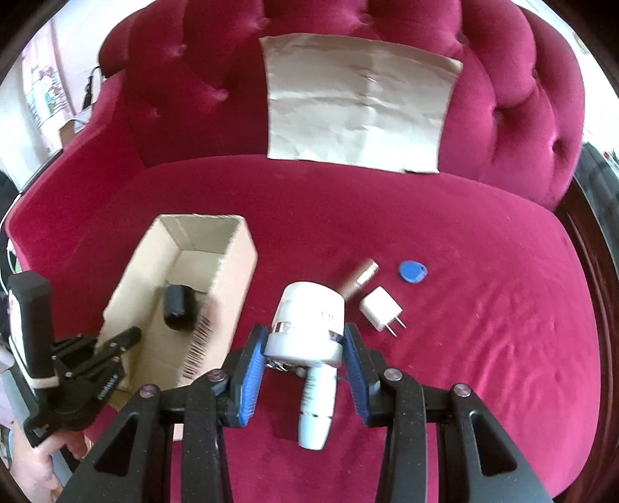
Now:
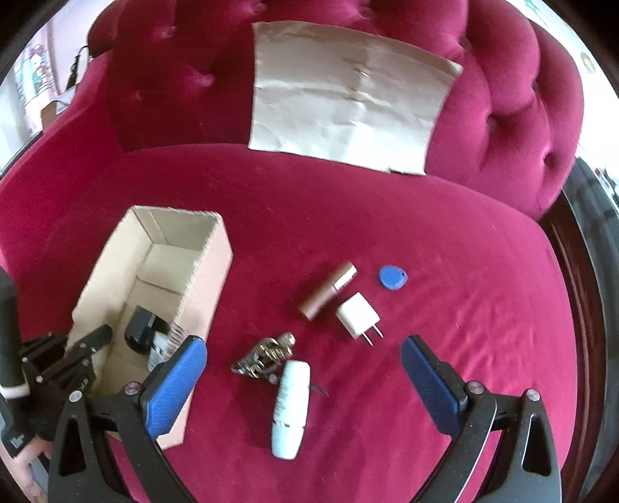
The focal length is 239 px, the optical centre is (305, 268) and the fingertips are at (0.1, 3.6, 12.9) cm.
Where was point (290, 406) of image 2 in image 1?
[316, 396]
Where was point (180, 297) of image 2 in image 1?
[207, 297]
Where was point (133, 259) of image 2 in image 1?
[161, 264]
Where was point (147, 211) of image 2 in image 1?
[174, 218]
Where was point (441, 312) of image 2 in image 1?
[462, 303]
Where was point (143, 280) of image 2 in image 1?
[172, 283]
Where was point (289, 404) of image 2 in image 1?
[316, 394]
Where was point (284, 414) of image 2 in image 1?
[312, 405]
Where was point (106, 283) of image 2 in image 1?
[136, 286]
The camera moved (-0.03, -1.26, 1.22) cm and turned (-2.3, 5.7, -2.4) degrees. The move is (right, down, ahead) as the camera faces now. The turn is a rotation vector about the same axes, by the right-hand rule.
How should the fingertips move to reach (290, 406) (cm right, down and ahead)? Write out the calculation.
Same point in image 1: (316, 396)
Lens distortion: too large to triangulate
Depth ≈ 17.0 cm
Right of the camera ≈ -1.3 cm
Down from the camera ≈ 11.1 cm
Offset = (right, down, depth) - fingertips = (-1.3, 11.1, 17.0) - (0.1, 3.6, 12.9) = (-1.4, 7.5, 4.1) cm
Is that point where the fingertips would close? no
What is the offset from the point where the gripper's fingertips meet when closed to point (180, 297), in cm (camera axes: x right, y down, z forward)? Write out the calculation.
Same point in image 1: (207, 297)
Lens distortion: too large to triangulate
Depth ≈ 22.8 cm
Right of the camera ≈ -13.4 cm
Down from the camera ≈ 3.1 cm
Offset = (right, down, depth) - fingertips = (-13.4, 3.1, 22.8) - (0.1, 3.6, 12.9) = (-13.5, -0.5, 9.9) cm
Is that point where the fingertips would close? no
